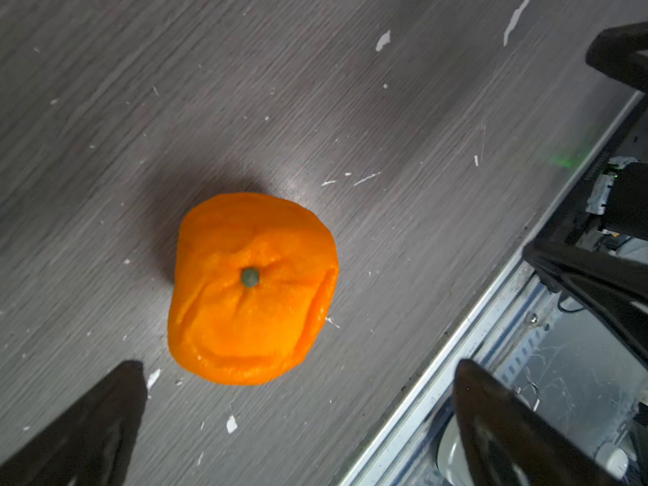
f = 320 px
- Could you work out how far sideways the hand needs to shift to line up with the orange near [258, 265]?
- 1 centimeter to the left
- In gripper-forward terms, how far away is the orange near [258, 265] from the tips?
- around 3 centimeters
